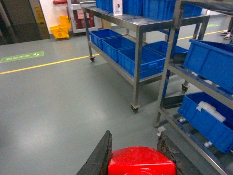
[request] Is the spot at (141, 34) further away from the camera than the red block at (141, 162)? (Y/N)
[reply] Y
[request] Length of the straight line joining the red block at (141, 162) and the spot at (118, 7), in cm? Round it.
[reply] 166 cm
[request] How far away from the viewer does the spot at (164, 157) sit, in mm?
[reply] 77 mm
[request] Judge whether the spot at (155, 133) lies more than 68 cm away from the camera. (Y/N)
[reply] Y
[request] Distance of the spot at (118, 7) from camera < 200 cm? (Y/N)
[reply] Y
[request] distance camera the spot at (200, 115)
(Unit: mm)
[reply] 1016 mm
